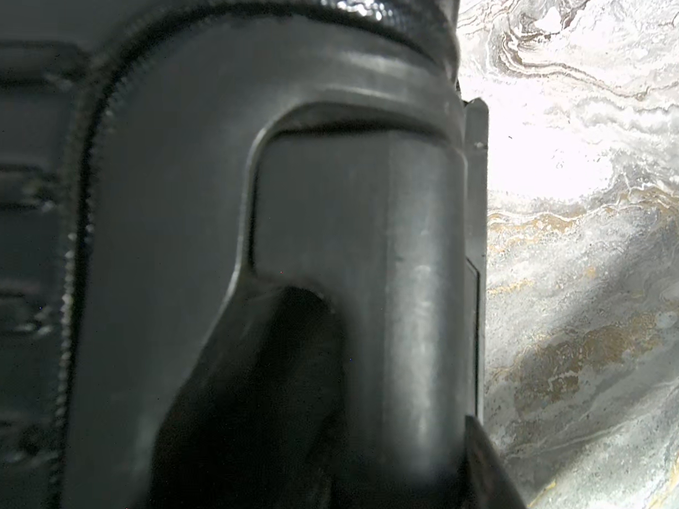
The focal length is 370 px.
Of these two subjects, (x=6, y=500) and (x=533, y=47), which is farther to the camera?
(x=533, y=47)

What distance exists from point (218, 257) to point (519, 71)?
0.939 feet

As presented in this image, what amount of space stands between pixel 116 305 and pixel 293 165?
0.037 metres

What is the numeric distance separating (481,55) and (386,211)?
26.8 centimetres

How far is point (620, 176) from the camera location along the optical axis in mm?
248

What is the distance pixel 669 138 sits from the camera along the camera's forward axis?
24.2 centimetres

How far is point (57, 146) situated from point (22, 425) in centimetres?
4.7

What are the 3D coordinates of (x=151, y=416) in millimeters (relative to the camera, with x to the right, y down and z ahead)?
(-31, 26, 72)

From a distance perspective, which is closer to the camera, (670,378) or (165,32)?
(165,32)

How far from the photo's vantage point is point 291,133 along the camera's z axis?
0.218ft

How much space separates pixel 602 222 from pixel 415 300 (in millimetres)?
263

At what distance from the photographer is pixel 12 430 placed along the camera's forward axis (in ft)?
0.258

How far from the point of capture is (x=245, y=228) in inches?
2.65

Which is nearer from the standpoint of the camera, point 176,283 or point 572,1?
point 176,283

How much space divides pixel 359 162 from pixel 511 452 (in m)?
0.274

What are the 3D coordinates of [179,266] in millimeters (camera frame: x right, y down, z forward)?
(-26, 2, 68)

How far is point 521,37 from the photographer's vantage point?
0.864 ft

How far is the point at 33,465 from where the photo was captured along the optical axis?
79mm

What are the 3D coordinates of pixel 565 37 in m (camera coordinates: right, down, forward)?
(0.177, -0.159, 0.257)

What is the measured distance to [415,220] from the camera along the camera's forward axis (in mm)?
64

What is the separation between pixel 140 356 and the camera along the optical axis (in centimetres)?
7.1
